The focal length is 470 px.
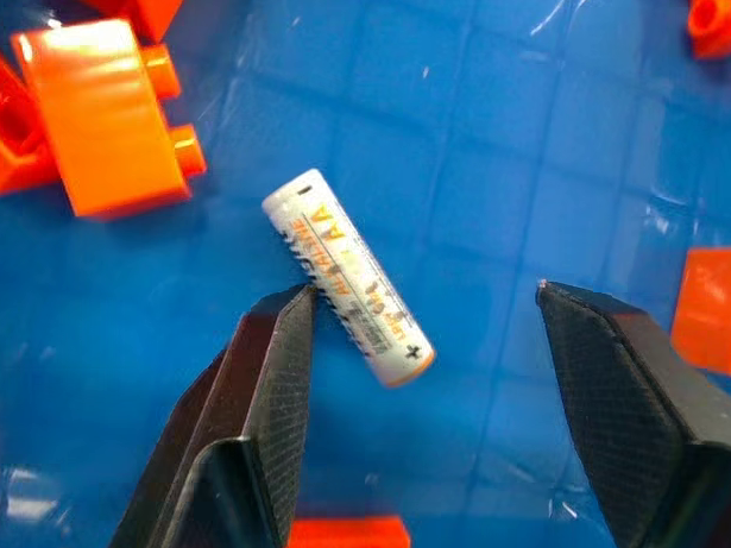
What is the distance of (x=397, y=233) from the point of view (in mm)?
125

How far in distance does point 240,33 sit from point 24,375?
92mm

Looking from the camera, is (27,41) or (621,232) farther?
(621,232)

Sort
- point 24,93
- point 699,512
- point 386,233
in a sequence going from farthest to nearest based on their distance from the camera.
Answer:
point 386,233 → point 24,93 → point 699,512

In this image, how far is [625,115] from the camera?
0.477 ft

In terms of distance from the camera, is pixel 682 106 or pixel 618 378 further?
pixel 682 106

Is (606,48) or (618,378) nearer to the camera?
(618,378)

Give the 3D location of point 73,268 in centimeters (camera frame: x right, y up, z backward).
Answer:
(-6.4, 0.1, -10.1)

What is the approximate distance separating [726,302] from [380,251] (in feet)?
0.354

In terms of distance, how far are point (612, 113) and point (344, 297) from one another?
0.105m

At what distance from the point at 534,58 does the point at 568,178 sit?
3.6 cm

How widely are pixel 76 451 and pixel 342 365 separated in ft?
0.209

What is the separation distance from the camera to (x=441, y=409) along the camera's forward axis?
128 millimetres

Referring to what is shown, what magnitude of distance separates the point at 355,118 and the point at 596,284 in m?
0.088

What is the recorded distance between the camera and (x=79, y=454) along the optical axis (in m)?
0.104

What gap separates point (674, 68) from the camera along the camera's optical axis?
150mm

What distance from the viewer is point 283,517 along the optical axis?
7.0 centimetres

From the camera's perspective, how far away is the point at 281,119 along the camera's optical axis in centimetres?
11.5

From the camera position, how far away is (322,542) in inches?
4.46

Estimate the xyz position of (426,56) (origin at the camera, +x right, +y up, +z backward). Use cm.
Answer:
(1.6, 5.9, -12.6)

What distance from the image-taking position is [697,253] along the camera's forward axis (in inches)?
5.93

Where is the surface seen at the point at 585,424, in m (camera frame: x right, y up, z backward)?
(0.038, -0.026, -0.081)

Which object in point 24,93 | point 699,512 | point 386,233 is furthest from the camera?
point 386,233
